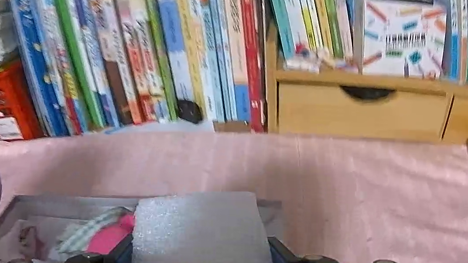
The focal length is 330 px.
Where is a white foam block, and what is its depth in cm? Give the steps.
Position in the image: (202, 259)
Opposite edges: (133, 262), (271, 258)
Size in the image = sqrt((271 - 133)**2 + (262 - 258)**2) = 138 px
Physical size ~ 5.1 cm
Depth = focal length * physical size / size in the image = 330 * 5.1 / 138 = 12.2 cm
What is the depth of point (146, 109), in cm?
49.1
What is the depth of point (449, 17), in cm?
28.6
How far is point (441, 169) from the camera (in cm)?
32.3
